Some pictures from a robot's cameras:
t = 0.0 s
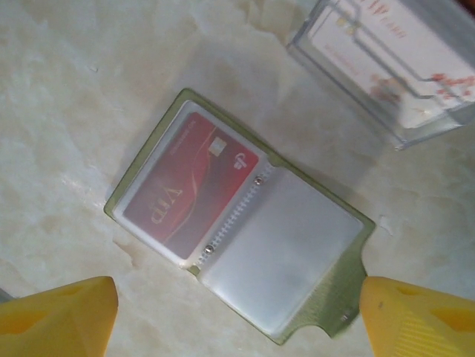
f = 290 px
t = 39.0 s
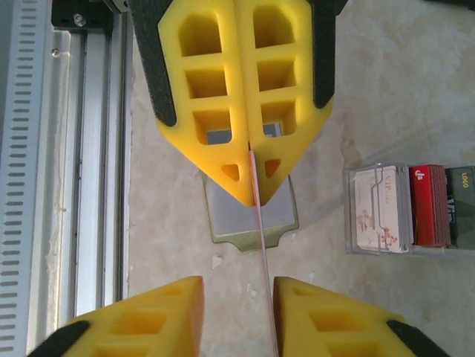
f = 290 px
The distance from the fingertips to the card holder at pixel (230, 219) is 0.249 m.
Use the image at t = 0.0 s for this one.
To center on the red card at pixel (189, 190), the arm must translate left.
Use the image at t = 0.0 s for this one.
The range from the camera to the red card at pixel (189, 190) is 0.194 m.
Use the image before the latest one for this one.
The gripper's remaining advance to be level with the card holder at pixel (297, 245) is 0.084 m.
